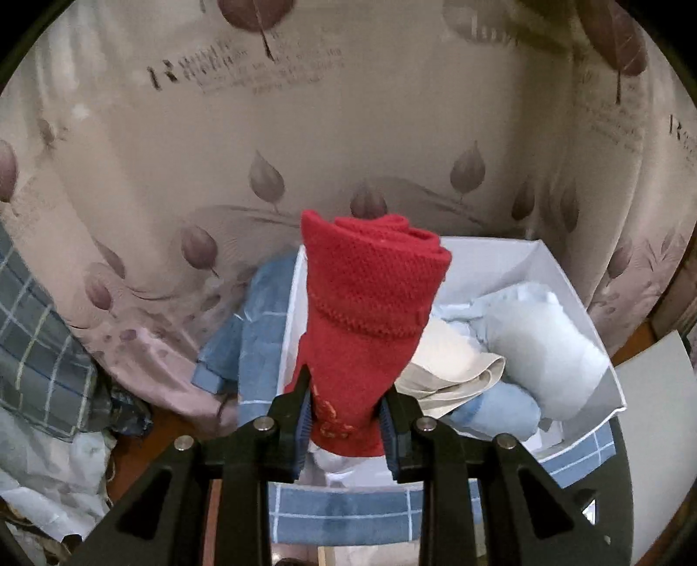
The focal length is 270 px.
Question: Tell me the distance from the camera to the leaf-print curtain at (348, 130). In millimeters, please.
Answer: I'd say 291 mm.

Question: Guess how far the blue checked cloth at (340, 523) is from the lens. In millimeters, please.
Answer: Roughly 187 mm from the viewpoint.

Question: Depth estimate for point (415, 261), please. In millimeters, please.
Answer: I'd say 69 mm.

